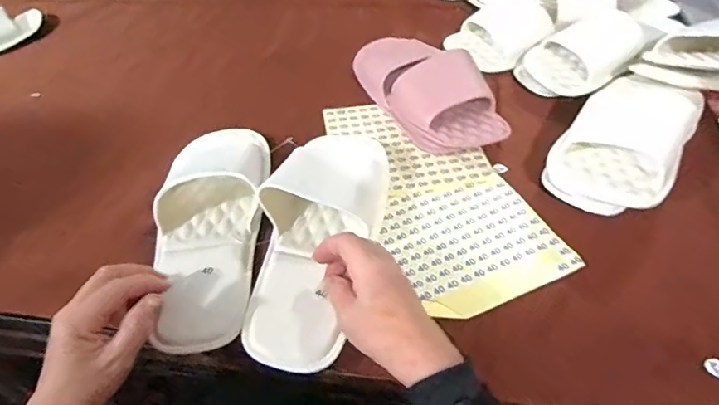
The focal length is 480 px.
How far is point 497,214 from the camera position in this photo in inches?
19.49

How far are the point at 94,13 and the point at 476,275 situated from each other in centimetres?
78.6

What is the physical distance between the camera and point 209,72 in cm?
67.1

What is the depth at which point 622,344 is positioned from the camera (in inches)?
15.97

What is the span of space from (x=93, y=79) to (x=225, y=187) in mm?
332

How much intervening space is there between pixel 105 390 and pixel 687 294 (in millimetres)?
480

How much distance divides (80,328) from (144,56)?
1.610 ft

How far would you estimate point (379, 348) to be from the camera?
33.9cm

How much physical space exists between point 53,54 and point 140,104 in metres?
0.25

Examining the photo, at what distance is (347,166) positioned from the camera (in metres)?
0.49

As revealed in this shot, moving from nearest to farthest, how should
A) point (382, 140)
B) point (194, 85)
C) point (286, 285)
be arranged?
point (286, 285) → point (382, 140) → point (194, 85)

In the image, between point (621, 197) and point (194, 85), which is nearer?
point (621, 197)

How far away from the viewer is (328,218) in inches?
19.08

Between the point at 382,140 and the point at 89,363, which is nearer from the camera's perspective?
the point at 89,363

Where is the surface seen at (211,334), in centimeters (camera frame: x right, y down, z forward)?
(-12.5, 11.1, 40.2)

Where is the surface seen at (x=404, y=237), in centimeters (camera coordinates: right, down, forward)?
(4.4, 3.5, 48.0)

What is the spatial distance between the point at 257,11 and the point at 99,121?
0.32 m

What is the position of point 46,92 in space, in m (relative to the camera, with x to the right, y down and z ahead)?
(-0.450, -0.158, 0.681)

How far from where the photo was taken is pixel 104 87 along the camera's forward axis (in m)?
0.67

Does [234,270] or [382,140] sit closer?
[234,270]

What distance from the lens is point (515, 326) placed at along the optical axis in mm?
410

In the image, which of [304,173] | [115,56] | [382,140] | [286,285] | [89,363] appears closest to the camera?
[89,363]

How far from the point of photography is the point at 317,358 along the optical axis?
1.268 feet
